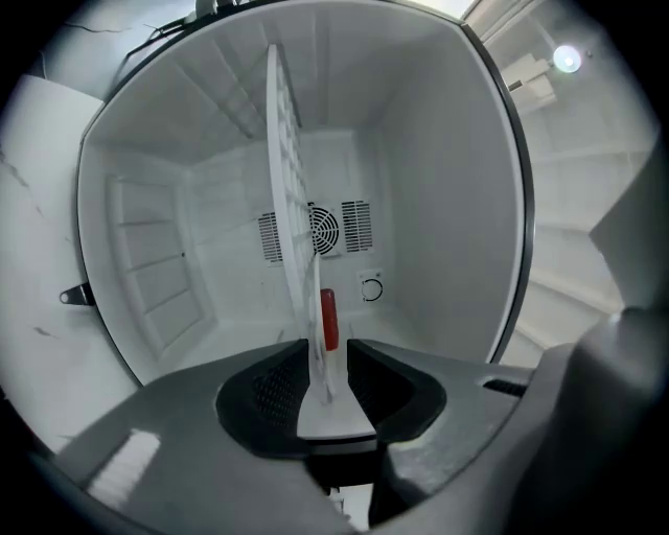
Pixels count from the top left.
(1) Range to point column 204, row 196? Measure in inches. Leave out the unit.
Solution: 9.1
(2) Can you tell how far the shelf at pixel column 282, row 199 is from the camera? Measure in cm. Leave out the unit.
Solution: 9.0
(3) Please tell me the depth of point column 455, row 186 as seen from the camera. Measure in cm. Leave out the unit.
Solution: 11.2
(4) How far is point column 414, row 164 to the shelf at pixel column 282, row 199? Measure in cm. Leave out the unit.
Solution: 16.5
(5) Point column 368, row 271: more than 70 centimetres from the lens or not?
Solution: nope
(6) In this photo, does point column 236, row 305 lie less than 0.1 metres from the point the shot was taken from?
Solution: nope
